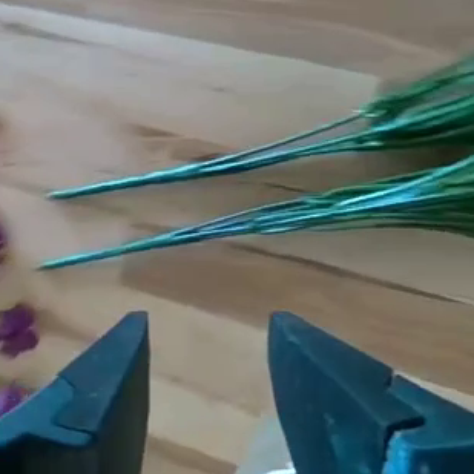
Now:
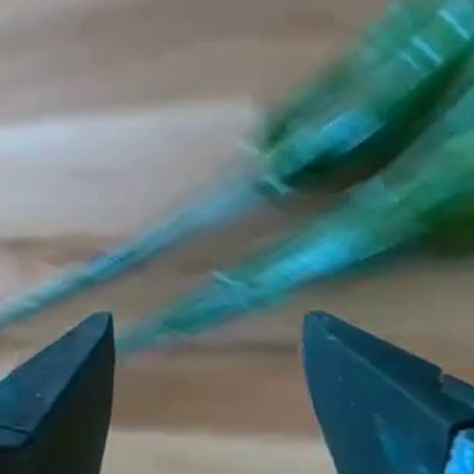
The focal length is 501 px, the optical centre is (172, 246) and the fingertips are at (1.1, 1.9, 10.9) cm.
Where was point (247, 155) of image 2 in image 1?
[358, 118]
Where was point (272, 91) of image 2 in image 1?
[395, 77]
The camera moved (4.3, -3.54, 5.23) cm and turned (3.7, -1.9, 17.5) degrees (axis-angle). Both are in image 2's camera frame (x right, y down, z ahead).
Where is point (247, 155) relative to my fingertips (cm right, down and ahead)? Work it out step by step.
Match in image 1: (358, 118)
Lens distortion: small
Without the rotation = (358, 118) rotated by (-3.7, 1.9, -17.5) degrees = (331, 98)
Disparity in x = 331 - 247 = 84 px
Pixels from centre = 331 - 172 = 159 px
Depth = (focal length * move right - pixels from centre * move ahead) / disparity = (501 * 4.3 - 159 * 5.23) / 84 = (2154.3 - 831.57) / 84 = 1322.73 / 84 = 15.7 cm
Right of the camera = (x - centre x) * depth / focal length = (247 - 172) * 15.7 / 501 = 2.4 cm
Down from the camera = (y - centre y) * depth / focal length = (155 - 246) * 15.7 / 501 = -2.9 cm
From the fingertips = (right, down, depth) - fingertips = (2.4, -2.9, 15.7) - (1.1, 1.9, 10.9) = (1.3, -4.8, 4.8) cm
Is that point where the fingertips would close? no
